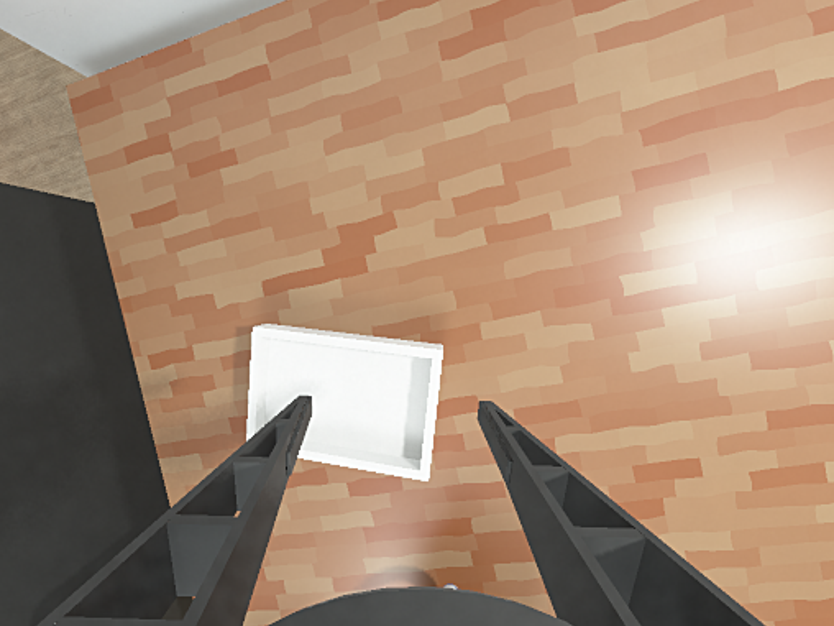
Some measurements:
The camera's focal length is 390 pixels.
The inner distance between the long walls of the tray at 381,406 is 7.1 centimeters.
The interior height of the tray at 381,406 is 1.4 centimeters.
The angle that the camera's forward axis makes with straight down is 7 deg.
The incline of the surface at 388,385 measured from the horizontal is 0 deg.
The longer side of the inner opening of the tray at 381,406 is 11.2 centimeters.
